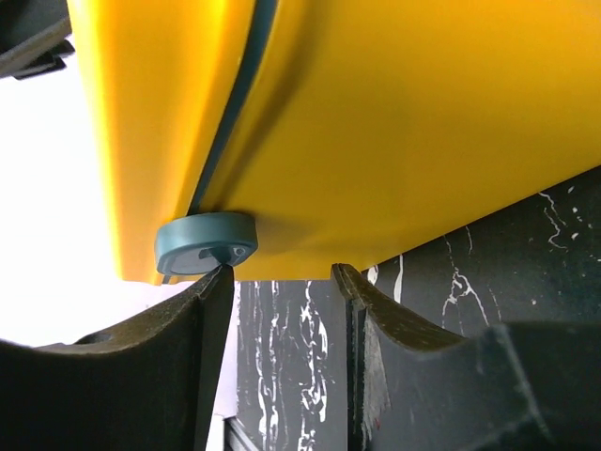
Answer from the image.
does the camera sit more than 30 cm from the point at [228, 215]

Nope.

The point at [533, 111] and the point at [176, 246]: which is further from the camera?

The point at [176, 246].

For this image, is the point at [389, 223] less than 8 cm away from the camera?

Nope.

